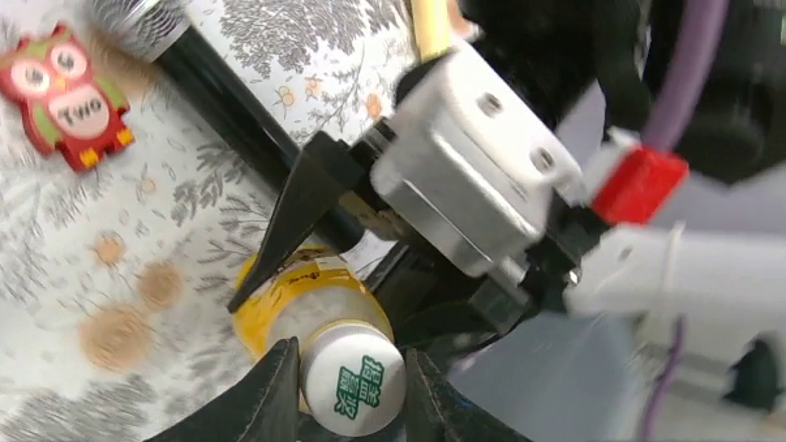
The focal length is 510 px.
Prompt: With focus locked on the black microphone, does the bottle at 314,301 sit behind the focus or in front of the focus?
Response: in front of the focus

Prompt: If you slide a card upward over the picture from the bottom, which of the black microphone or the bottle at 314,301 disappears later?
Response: the black microphone

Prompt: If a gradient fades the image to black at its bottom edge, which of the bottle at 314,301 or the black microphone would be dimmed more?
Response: the bottle

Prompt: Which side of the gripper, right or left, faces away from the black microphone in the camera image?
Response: right

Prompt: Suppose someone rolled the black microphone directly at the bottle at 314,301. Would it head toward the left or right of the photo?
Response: right

